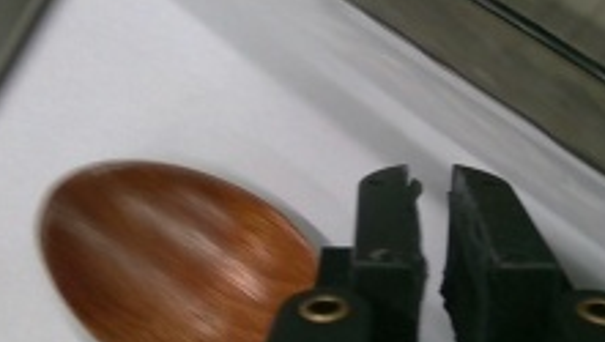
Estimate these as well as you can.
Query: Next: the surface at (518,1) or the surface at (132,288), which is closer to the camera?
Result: surface at (132,288)
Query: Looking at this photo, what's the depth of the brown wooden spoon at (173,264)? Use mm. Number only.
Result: 130
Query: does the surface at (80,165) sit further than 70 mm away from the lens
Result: Yes.
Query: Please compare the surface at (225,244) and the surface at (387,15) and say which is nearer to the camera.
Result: surface at (225,244)
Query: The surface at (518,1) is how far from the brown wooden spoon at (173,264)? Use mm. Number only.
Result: 110
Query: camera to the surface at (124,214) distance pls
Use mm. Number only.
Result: 132
